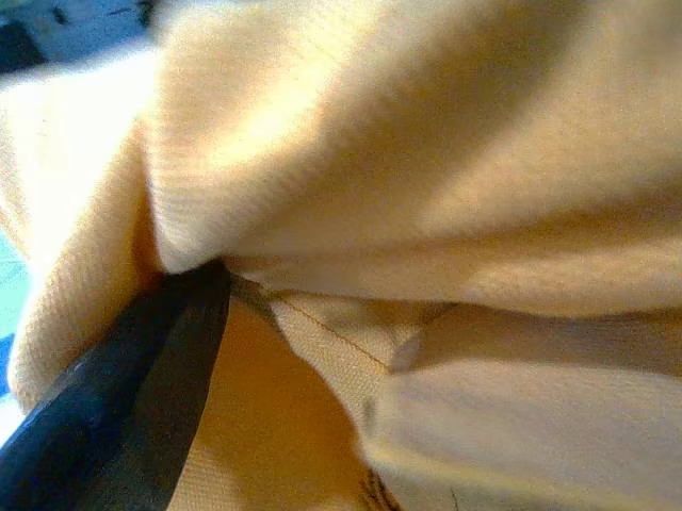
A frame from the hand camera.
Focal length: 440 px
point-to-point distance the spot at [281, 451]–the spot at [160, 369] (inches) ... 1.9
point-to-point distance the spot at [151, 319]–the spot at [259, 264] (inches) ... 1.0
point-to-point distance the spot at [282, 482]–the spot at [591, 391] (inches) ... 2.8
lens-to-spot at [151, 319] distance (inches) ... 2.6
